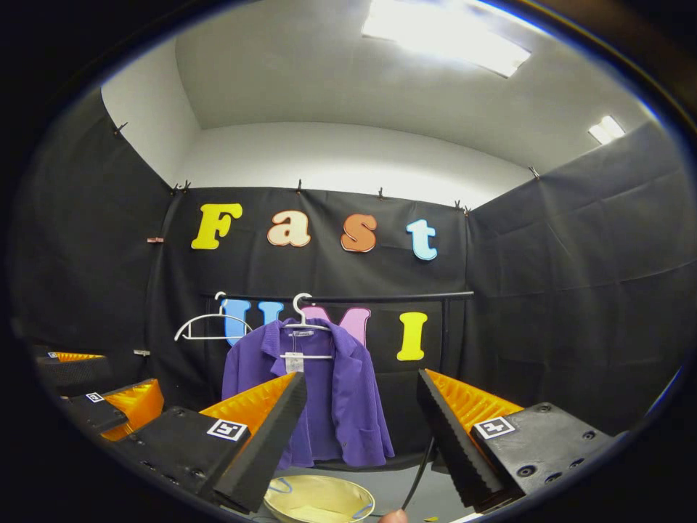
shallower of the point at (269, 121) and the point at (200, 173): the point at (200, 173)
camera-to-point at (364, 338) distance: 3 ft
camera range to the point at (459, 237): 4 ft
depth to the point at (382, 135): 6 ft
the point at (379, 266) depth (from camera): 4 ft
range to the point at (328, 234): 4 ft
